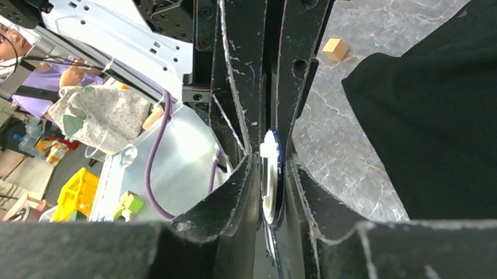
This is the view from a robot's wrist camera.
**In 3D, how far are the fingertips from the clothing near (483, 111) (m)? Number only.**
0.285

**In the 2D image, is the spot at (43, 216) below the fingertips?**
yes

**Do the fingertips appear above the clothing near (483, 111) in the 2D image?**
no

